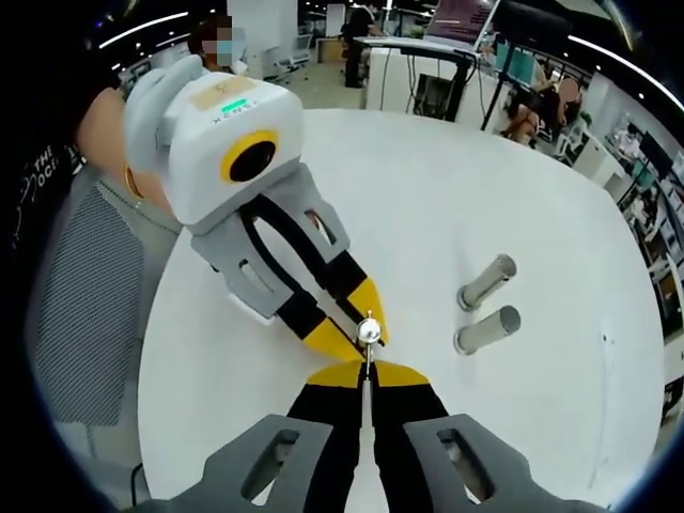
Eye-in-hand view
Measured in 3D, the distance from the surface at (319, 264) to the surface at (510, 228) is 25.2 centimeters.
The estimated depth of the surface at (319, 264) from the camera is 13.4 centimeters.
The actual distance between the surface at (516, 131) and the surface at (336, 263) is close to 220.4 centimeters.
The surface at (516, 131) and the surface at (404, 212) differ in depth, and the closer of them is the surface at (404, 212).
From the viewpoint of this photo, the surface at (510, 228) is 24.4 centimeters away.
